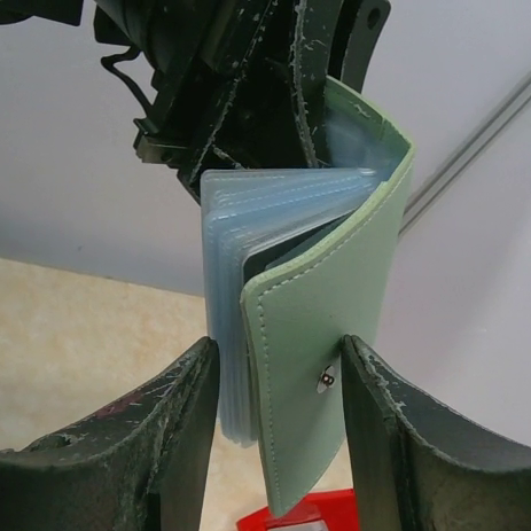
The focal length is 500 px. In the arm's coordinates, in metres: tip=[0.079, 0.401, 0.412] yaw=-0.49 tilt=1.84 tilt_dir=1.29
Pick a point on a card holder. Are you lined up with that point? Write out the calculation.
Card holder: at (304, 310)
Going straight down, the gripper lands at: (280, 347)
Offset right in the picture ≈ -0.006 m (measured in the arm's xy plane; from this camera angle, the point appears right of the landing spot)
Offset up in the picture ≈ -0.006 m (measured in the arm's xy plane; from this camera angle, the point appears above the landing spot)
Picture right, in the arm's axes = (cos(yaw), sin(yaw)) = (cos(-0.49), sin(-0.49)) = (0.882, -0.471)
Picture up, in the arm's axes = (-sin(yaw), cos(yaw)) = (0.471, 0.882)
Move = offset right × picture right + offset up × picture up = -0.006 × (0.882, -0.471) + (-0.006) × (0.471, 0.882) = (-0.008, -0.002) m
Target = tip + move = (0.079, 0.401) + (-0.008, -0.002) = (0.071, 0.399) m
Distance to move = √((-0.008)² + (-0.002)²) = 0.008 m
Lined up (within 0.02 m)? 0.008 < 0.02, so yes
